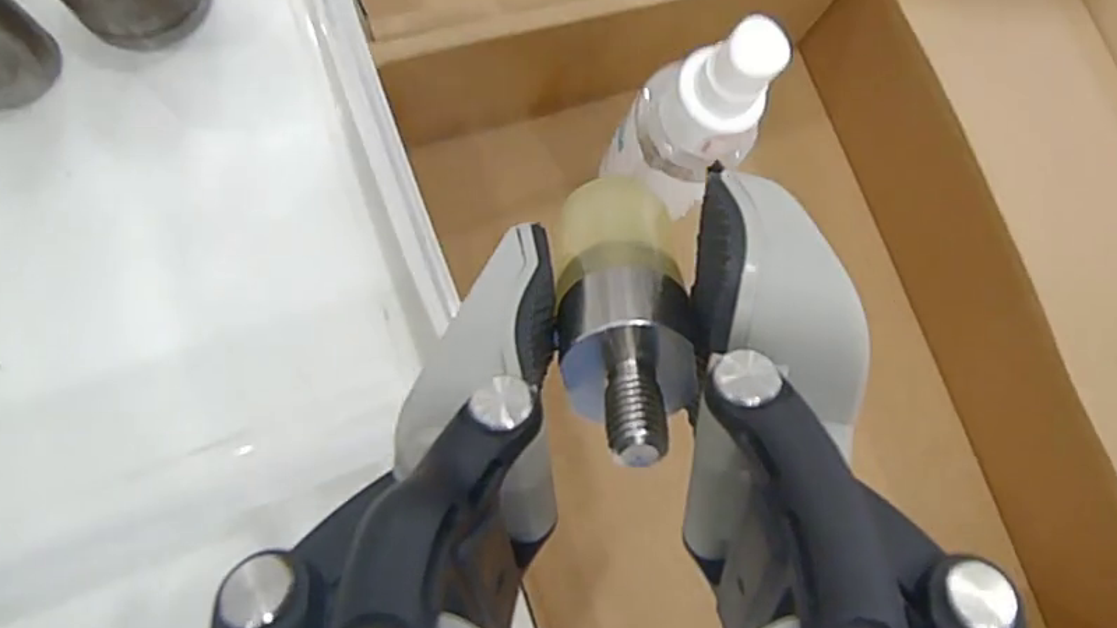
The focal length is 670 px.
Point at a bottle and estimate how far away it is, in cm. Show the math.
Position in the image: (700, 109)
Endpoints: (653, 77), (756, 139)
Span in the image = √((756 - 653)² + (139 - 77)²) = 120 px
True span ≈ 3.5 cm
Distance from the camera = focal length · true span / span in the image = 670 · 3.5 / 120 = 19.5 cm
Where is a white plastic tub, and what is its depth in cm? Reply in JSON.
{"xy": [134, 309], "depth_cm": 23.9}
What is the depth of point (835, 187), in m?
0.321
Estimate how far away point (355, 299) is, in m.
0.259
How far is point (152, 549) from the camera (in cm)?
22.0
